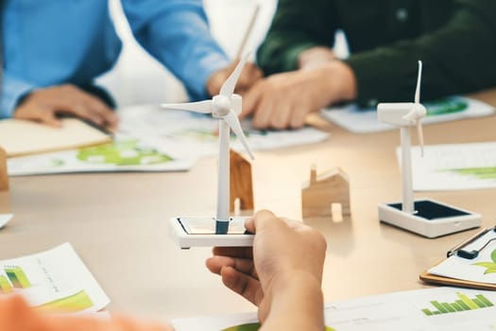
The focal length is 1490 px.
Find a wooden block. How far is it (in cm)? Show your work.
Pixel: (241, 182)
Endpoints: (237, 152), (243, 209)
Apparent size = sqrt((243 - 237)**2 + (209 - 152)**2) = 57 px
Actual size ~ 6.4 cm
Distance = focal length * actual size / apparent size = 1490 * 6.4 / 57 = 167.3 cm
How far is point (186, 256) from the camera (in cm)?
151.2
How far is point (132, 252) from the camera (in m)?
1.533
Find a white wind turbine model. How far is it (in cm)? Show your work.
Pixel: (222, 218)
Endpoints: (211, 245), (243, 58)
Apparent size = sqrt((243 - 211)**2 + (245 - 58)**2) = 190 px
Actual size ~ 18.4 cm
Distance = focal length * actual size / apparent size = 1490 * 18.4 / 190 = 144.3 cm
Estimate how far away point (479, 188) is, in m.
1.722
